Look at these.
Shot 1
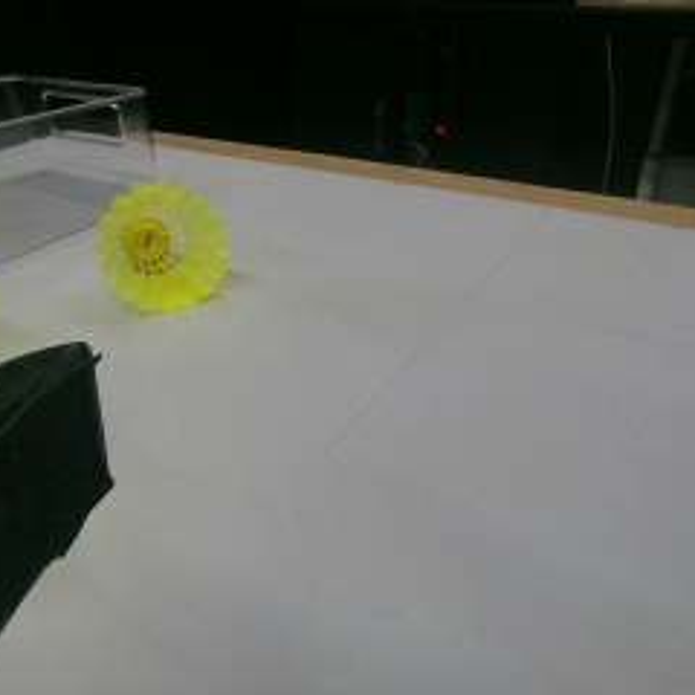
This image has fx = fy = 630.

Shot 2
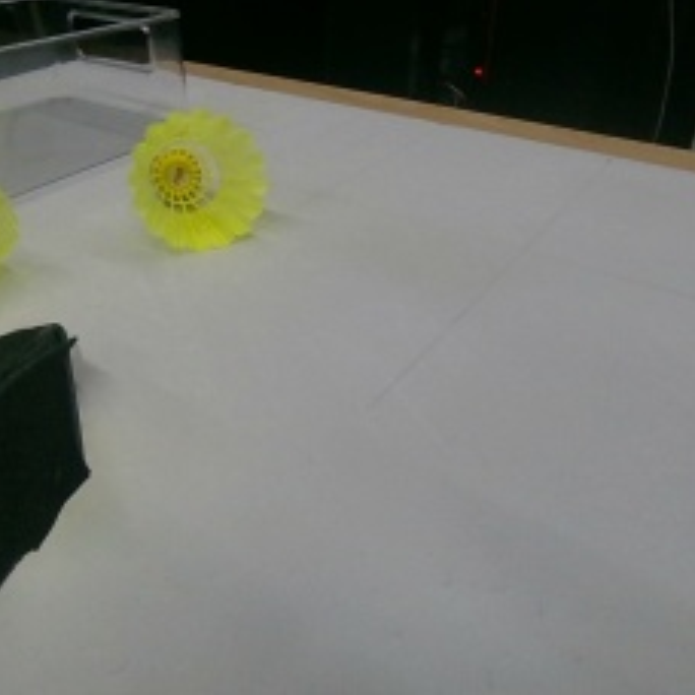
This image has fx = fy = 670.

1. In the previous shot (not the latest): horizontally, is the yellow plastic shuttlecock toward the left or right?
left
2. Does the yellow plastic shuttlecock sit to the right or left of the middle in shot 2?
left
